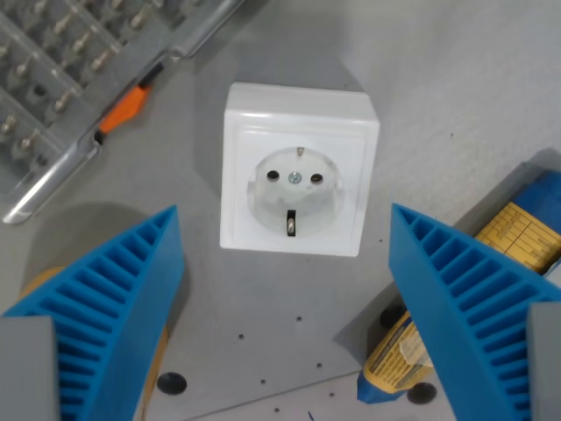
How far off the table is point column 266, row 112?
Around 0.045 meters.
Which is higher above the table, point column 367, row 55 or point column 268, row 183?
Point column 268, row 183.
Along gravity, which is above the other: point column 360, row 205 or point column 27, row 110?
Point column 360, row 205.
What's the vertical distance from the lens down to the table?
Around 0.247 meters.
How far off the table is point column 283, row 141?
Around 0.050 meters.
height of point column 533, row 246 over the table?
Around 0.029 meters.
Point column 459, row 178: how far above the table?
Around 0.000 meters.
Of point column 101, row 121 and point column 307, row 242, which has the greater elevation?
Point column 307, row 242.
